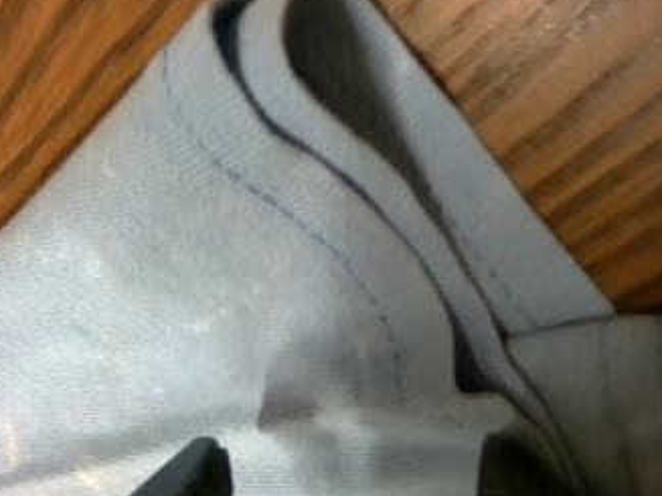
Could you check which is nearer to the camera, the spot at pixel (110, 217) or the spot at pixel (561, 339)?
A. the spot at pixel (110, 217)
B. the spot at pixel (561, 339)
B. the spot at pixel (561, 339)
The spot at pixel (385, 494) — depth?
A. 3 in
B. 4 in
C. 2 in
B. 4 in
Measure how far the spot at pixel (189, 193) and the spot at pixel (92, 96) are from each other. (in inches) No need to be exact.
1 in.
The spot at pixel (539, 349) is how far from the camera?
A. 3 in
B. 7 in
A. 3 in
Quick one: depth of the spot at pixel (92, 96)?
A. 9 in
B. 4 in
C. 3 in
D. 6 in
B. 4 in
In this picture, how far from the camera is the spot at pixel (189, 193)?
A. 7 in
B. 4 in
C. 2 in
B. 4 in
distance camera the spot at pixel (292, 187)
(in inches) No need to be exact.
4 in.
